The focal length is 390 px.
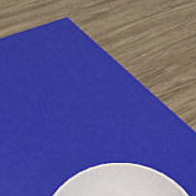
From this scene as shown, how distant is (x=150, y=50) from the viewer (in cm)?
180.5

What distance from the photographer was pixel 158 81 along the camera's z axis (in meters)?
1.642

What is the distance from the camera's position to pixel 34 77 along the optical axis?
542 millimetres

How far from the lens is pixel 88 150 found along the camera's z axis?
445mm

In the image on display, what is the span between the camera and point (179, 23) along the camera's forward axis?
197.9cm

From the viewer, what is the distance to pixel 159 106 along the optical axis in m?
0.500
